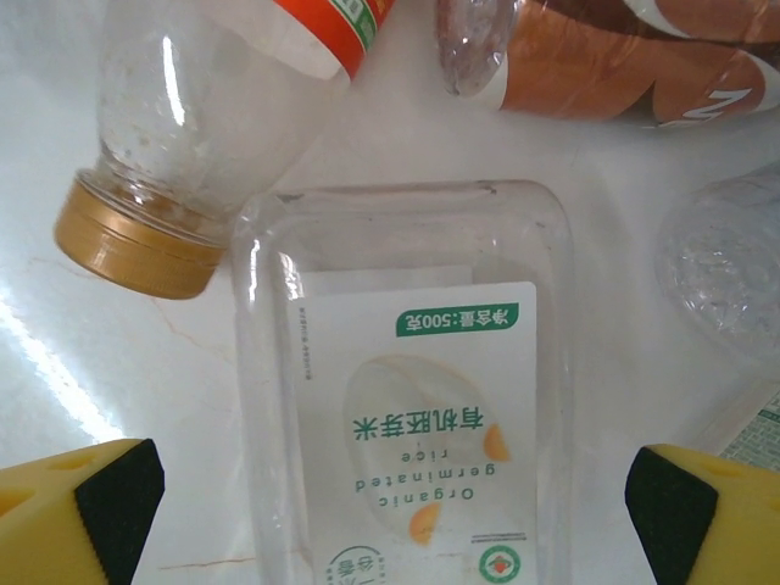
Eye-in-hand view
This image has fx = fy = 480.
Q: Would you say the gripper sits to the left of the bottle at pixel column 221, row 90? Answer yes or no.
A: no
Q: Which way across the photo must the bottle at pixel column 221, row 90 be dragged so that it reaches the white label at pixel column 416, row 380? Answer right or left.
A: right
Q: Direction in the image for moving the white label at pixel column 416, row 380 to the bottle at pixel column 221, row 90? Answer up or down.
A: up
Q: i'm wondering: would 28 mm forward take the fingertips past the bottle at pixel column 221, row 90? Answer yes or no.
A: no
